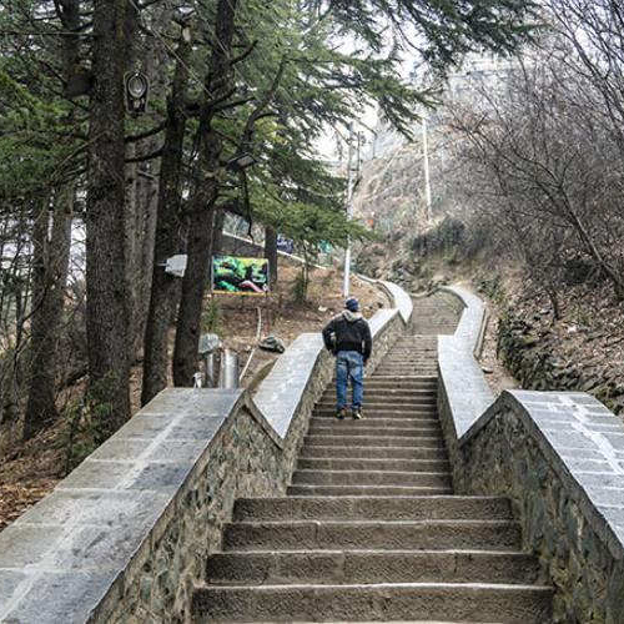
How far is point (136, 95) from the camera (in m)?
5.918
